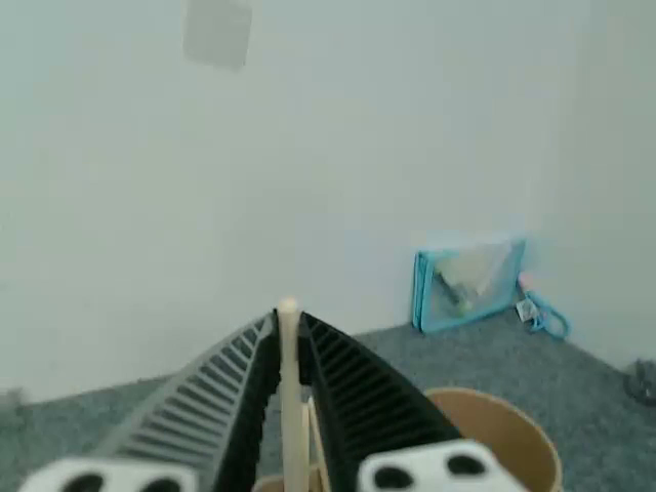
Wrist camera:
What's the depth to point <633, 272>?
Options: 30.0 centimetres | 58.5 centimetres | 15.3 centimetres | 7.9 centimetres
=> 58.5 centimetres
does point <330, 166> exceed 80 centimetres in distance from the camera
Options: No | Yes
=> No
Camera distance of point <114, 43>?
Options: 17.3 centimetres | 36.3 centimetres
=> 36.3 centimetres
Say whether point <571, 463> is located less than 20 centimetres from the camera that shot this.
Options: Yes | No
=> No
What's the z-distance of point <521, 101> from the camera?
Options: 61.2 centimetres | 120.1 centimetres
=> 61.2 centimetres
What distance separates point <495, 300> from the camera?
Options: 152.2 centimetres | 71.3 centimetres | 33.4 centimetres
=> 71.3 centimetres
